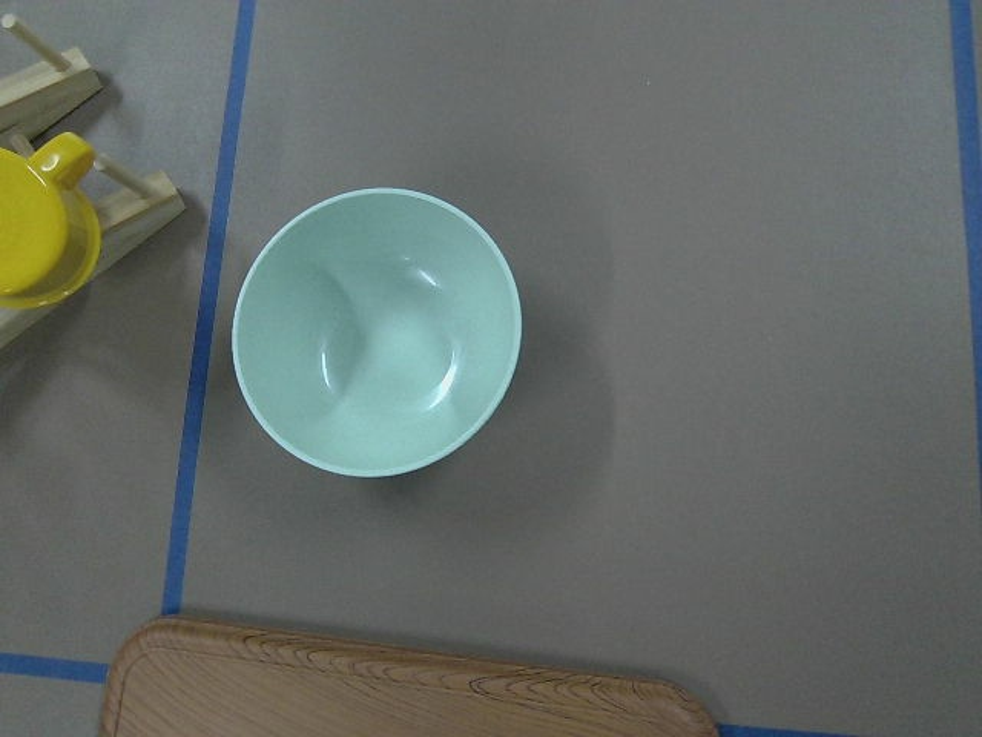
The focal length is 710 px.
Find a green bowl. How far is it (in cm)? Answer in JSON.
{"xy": [376, 326], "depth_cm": 37.5}
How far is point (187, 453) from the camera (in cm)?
38.3
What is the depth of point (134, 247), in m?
0.404
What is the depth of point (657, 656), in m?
0.339
